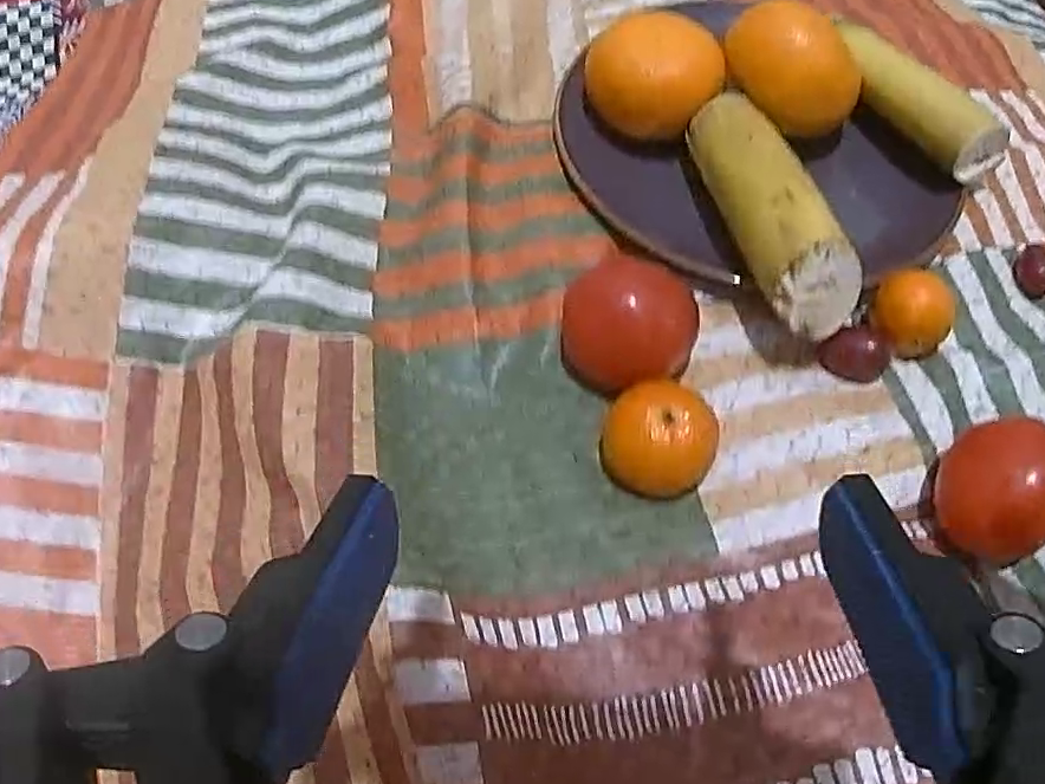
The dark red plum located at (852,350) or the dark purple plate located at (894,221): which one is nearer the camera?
The dark red plum
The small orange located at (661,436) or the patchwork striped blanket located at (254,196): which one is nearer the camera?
The small orange
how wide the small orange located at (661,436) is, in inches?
1.5 in
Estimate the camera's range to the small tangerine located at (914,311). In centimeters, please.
25.8 cm
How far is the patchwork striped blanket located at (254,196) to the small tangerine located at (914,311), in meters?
0.282 m
